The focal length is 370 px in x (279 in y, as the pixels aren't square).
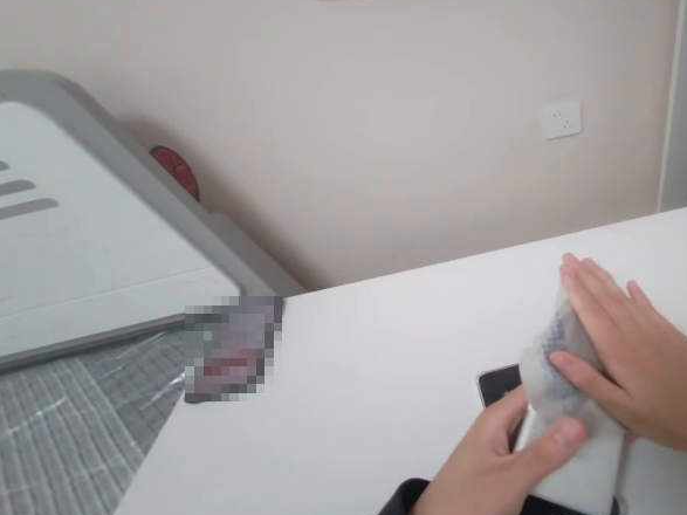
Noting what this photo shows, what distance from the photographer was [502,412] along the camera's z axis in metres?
0.229

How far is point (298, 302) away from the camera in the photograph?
583mm

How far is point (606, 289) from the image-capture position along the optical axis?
238 mm

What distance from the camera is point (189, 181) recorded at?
88.2 cm

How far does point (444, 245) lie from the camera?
3.516 ft

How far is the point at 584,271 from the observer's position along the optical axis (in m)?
0.246

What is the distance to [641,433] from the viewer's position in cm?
19.5

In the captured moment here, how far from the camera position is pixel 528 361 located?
0.229 meters

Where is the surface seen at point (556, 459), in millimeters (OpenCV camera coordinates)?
(105, 137, 177)

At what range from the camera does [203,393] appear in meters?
0.506

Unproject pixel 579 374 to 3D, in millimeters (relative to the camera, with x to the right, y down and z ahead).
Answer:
(146, 101, 211)

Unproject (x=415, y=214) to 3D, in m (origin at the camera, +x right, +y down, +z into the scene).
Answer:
(0.198, -0.157, 1.033)
